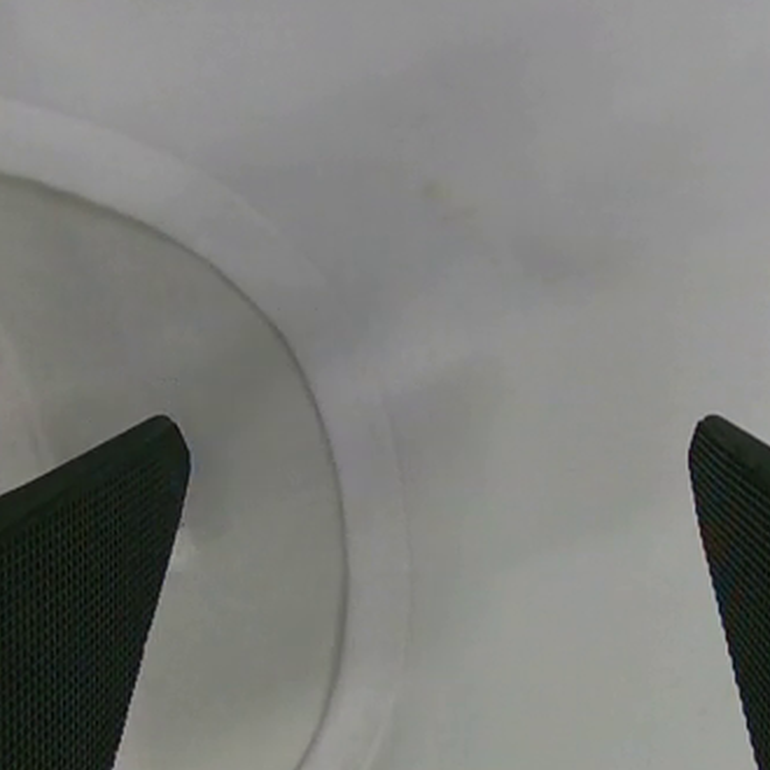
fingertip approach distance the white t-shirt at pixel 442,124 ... 0.08 m
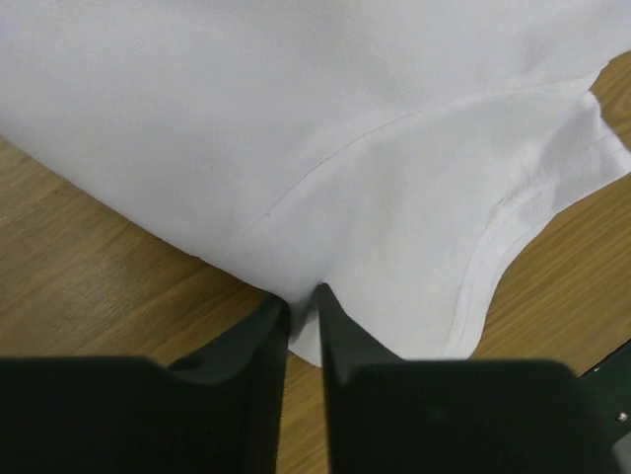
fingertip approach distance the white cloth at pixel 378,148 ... 0.03 m
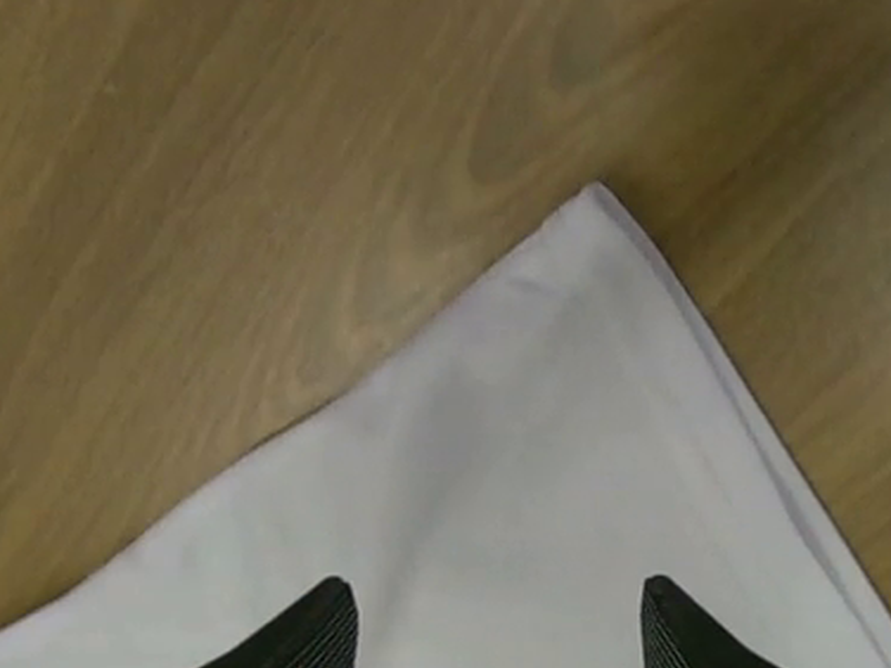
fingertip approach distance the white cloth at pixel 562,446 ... 0.07 m
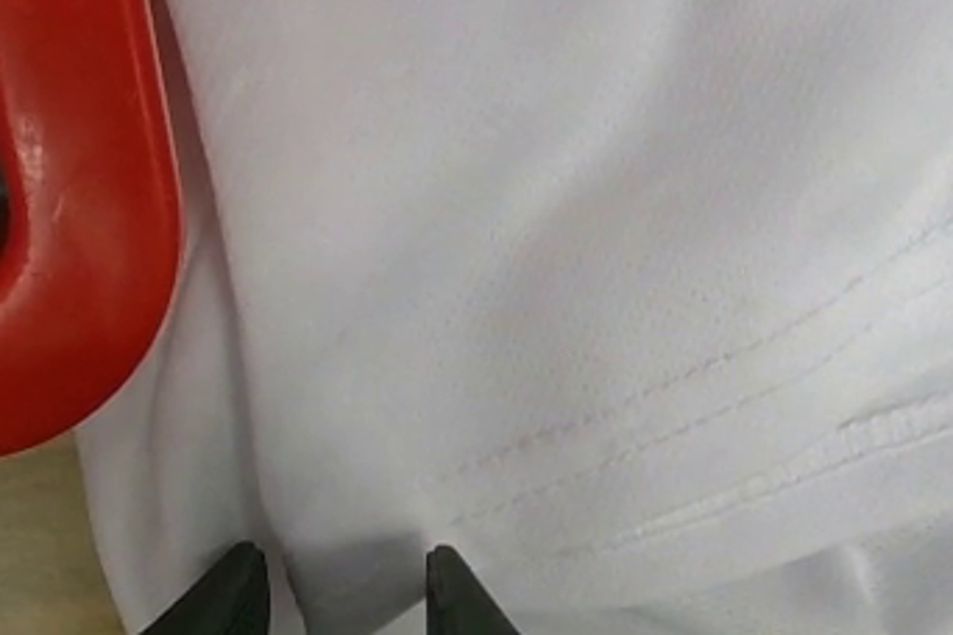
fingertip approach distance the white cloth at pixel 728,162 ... 0.04 m
